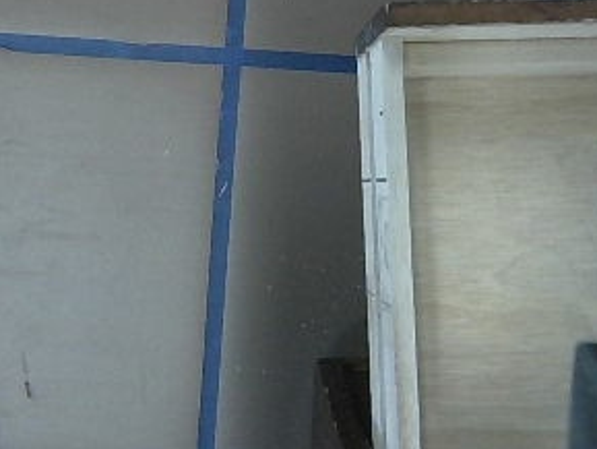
[request] Say the depth of the surface at [222, 338]. Measure in cm. Reply in plain English.
[reply] It's 54.6 centimeters away.
[request] Need the closer of the surface at [583, 123] and the surface at [250, 46] to the camera. Reply in plain English.
[reply] Closer: the surface at [583, 123]
[request] So how far is the surface at [273, 313] from the surface at [250, 46] (cm)? Reply in plain English.
[reply] Best guess: 14.8 centimeters.
[request] depth from camera for the surface at [248, 137]
Measure in cm. Reply in plain English.
[reply] Approximately 52.7 centimeters.
